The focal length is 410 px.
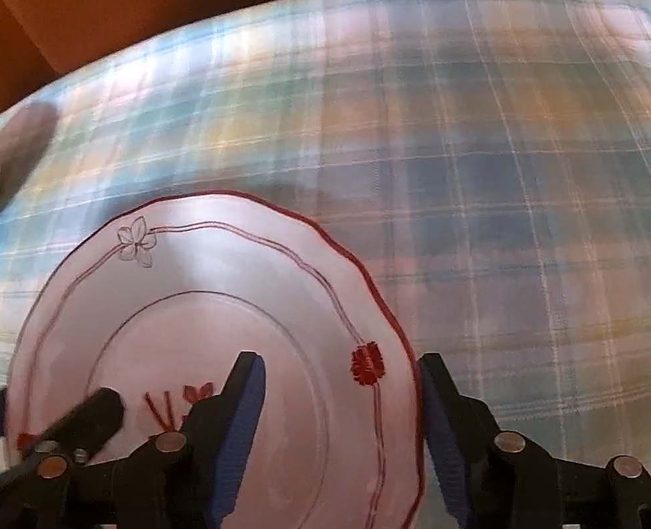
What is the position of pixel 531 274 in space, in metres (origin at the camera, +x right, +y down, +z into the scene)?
(0.082, 0.004, 0.149)

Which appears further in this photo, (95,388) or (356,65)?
(356,65)

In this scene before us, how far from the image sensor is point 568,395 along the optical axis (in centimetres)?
12.6

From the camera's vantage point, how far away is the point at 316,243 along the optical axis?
0.434 ft

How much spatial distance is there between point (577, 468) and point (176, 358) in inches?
5.38

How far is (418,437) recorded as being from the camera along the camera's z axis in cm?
9.6

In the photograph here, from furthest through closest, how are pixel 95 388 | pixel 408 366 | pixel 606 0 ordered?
pixel 606 0 > pixel 95 388 > pixel 408 366

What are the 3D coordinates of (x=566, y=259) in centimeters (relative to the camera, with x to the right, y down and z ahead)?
(9.9, -0.2, 14.7)

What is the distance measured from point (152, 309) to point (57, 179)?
172 mm

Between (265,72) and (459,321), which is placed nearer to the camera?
(459,321)

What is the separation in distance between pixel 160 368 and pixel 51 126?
269mm

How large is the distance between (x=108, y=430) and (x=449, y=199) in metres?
0.17

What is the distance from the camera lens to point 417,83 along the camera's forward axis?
20.5 cm

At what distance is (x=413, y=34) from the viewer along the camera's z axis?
0.22 m

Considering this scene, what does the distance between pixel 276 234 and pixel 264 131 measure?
0.318ft

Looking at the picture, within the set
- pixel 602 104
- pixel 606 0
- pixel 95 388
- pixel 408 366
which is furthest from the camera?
pixel 606 0

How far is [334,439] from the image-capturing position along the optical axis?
0.12 m

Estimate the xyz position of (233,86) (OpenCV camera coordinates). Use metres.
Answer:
(-0.059, -0.112, 0.236)

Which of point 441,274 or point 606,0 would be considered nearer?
point 441,274

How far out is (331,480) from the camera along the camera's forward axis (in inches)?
4.37

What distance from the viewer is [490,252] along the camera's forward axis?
157 mm

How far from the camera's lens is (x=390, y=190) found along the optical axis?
179mm

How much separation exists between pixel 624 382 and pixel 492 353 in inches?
2.24
